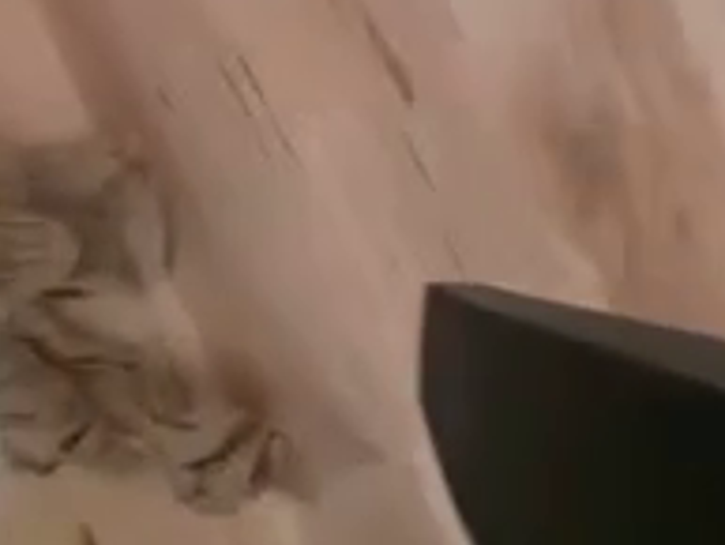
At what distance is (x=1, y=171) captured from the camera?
0.282 meters

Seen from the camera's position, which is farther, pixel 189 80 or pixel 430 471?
pixel 430 471

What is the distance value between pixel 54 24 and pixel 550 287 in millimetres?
136

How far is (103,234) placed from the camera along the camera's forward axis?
28.7 cm

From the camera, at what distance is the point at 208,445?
312 millimetres

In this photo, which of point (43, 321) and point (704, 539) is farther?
point (43, 321)

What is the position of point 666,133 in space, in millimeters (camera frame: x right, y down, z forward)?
(69, -34, 307)

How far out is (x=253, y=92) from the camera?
0.287 meters

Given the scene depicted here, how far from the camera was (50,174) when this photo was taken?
28.3 centimetres

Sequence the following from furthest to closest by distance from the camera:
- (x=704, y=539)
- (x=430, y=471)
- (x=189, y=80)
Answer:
(x=430, y=471), (x=189, y=80), (x=704, y=539)

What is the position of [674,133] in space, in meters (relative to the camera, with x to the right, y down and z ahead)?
(0.071, -0.034, 0.307)

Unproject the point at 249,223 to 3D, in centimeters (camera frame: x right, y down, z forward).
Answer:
(-2.8, -1.2, 29.8)

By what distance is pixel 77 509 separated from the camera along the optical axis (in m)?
0.314

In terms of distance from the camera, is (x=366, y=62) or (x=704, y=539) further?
(x=366, y=62)

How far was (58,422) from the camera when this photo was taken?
29.5cm

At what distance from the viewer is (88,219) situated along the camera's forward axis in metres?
0.285

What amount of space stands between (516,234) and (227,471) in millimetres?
93

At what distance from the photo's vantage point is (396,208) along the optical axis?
0.302 m

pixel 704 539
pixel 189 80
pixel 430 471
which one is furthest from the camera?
pixel 430 471

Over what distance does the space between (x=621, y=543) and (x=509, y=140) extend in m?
0.228

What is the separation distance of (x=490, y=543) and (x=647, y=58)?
22.1 centimetres

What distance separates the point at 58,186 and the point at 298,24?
69mm

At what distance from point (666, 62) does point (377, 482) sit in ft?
0.410
